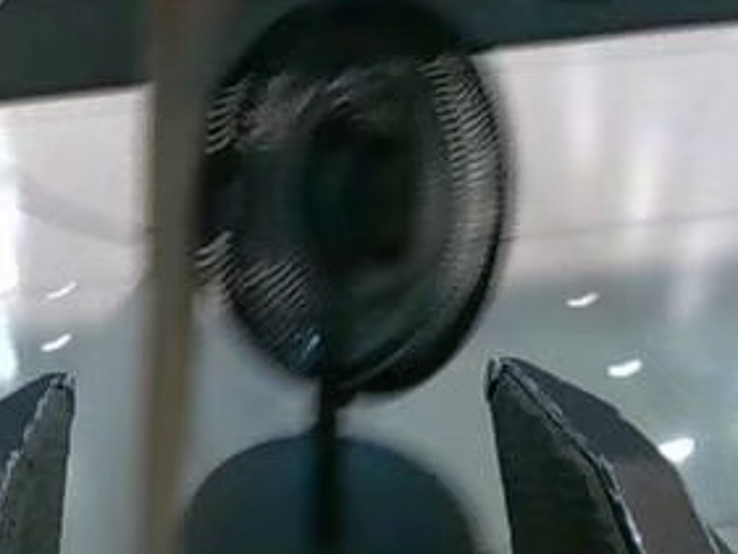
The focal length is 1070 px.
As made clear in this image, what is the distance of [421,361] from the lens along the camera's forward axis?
84.4 cm

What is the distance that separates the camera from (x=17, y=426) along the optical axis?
0.298ft

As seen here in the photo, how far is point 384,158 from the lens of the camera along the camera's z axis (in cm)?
81.0

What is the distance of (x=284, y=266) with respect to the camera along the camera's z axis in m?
0.78

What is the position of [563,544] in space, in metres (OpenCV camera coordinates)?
(0.015, 0.021, 0.088)

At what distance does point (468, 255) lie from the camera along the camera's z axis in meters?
0.86

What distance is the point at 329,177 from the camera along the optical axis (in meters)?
0.79

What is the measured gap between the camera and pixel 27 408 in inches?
3.75

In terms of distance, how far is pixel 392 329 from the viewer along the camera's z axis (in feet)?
2.71

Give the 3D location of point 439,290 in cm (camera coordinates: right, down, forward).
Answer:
(5.2, 1.0, 84.5)

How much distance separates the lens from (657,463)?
0.10 m
